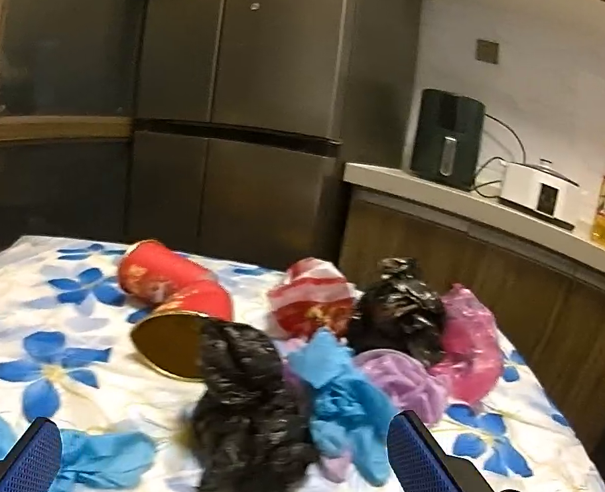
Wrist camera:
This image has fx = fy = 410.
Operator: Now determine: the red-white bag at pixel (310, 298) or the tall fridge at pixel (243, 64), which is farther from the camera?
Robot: tall fridge
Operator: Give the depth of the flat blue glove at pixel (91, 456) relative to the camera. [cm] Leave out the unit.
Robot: 17.2
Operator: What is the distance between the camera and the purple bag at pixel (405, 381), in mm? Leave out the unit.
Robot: 283
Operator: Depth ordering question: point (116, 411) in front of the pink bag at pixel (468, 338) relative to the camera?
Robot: Yes
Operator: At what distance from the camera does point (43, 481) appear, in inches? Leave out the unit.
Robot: 3.0
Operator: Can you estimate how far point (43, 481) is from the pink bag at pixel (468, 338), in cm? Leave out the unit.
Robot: 34.9
